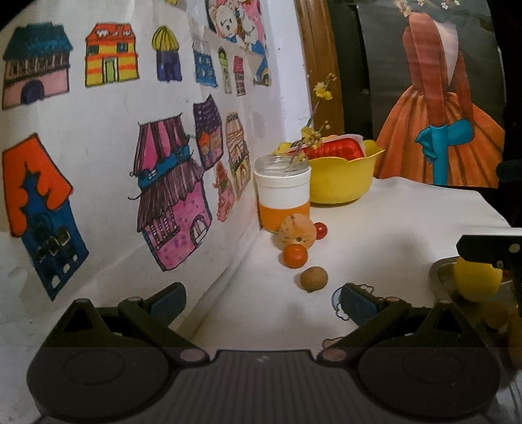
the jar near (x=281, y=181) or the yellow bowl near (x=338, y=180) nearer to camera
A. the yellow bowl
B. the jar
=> B
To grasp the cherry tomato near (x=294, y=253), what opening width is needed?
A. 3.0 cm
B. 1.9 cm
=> A
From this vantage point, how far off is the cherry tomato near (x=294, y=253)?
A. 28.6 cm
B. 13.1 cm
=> A
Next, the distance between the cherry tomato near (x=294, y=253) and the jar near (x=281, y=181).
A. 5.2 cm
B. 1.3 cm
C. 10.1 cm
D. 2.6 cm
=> C
